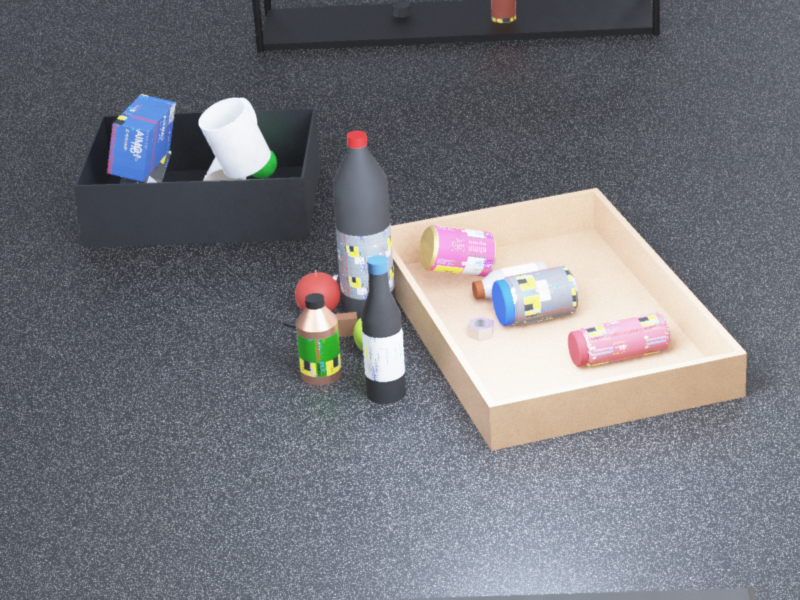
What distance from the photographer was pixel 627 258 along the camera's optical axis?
3364 mm

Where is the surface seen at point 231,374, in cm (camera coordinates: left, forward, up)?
(26.3, 314.7, -11.6)

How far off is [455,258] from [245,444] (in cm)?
50.6

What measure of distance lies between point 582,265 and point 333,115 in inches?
31.90

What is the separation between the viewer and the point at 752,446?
289.1 centimetres

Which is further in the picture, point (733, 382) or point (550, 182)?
point (550, 182)

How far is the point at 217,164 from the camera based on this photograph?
11.946ft

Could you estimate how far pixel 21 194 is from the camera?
375.9 centimetres

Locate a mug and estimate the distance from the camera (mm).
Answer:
(235, 137), 3521 mm

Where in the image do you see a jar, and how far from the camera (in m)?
(535, 296), 3.180 m

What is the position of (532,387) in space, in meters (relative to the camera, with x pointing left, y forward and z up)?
(-0.201, 3.059, -0.133)

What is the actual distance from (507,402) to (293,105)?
4.366 feet

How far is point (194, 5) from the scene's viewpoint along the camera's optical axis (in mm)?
4578

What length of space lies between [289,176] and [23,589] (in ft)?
4.152

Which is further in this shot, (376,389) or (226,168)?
(226,168)

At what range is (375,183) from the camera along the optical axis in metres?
3.164

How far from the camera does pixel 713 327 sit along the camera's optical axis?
120.10 inches

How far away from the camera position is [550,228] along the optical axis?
347.7cm

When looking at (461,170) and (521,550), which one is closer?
(521,550)
